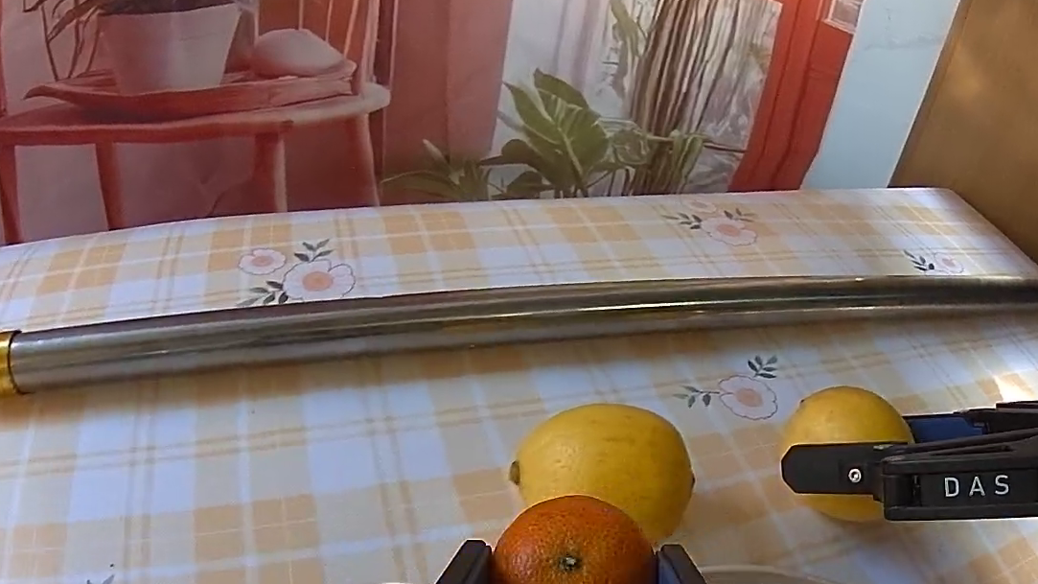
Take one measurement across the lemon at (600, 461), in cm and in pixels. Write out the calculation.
True span ≈ 6.2 cm
Endpoints: (524, 438), (692, 490)
Span in pixels = √((692 − 524)² + (490 − 438)²) = 176 px
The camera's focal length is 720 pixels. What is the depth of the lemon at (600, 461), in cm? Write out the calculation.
Distance = focal length × true span ÷ span in pixels = 720 × 6.2 ÷ 176 = 25.4 cm
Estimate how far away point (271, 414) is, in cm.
29.0
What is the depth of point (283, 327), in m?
0.296
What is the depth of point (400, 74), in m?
0.639
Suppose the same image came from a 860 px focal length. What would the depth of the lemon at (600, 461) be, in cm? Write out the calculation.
Distance = focal length × true span ÷ span in pixels = 860 × 6.2 ÷ 176 = 30.3 cm
